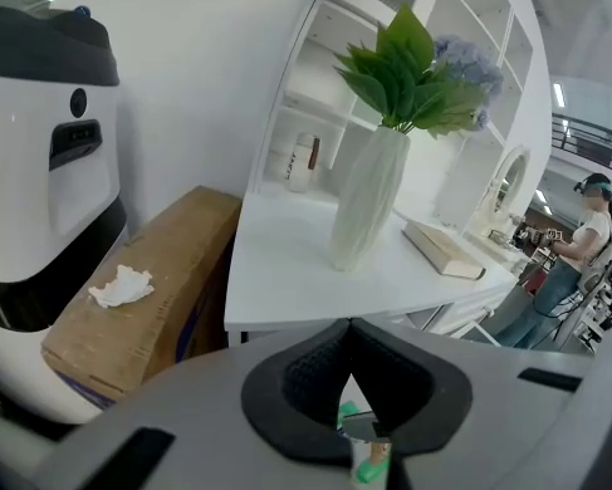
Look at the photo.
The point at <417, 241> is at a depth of 45.4 centimetres.
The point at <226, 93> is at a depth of 48.1 centimetres.
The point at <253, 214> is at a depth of 37.1 centimetres.
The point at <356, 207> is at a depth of 23.1 centimetres.
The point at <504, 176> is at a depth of 90.9 centimetres.
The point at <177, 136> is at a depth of 52.4 centimetres.
